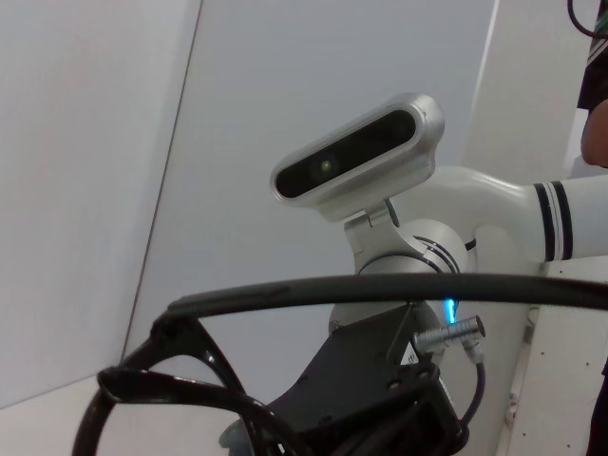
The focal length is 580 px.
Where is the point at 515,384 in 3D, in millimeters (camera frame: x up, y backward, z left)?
(-465, -1767, -659)

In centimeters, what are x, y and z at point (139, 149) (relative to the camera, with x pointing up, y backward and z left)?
(10.0, -71.4, 19.5)

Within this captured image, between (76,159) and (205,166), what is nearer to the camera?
(76,159)

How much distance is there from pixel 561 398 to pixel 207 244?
4.326 feet

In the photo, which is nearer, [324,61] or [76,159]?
[76,159]

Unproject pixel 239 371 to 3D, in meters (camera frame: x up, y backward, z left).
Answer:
(-0.185, -0.761, 0.076)

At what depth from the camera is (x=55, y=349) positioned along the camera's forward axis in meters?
0.63

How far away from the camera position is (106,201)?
0.67 m

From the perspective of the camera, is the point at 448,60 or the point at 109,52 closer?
the point at 109,52

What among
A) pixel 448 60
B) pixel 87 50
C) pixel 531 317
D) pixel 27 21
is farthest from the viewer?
pixel 531 317

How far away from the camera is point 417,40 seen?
2.435 feet

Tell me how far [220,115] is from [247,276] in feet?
0.73

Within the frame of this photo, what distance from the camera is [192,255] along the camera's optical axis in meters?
0.78

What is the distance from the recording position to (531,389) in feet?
5.66

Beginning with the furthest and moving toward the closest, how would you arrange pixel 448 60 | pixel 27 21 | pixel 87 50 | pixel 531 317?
pixel 531 317 → pixel 448 60 → pixel 87 50 → pixel 27 21

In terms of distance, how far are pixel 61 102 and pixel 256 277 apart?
32.5 cm

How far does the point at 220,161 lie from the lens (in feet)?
2.56

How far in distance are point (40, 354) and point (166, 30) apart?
413 mm

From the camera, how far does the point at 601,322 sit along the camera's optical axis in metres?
1.62

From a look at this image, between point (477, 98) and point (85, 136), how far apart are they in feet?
1.53

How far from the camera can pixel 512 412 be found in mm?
1754

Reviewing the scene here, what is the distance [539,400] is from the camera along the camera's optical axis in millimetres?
1702

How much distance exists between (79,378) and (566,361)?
4.678ft
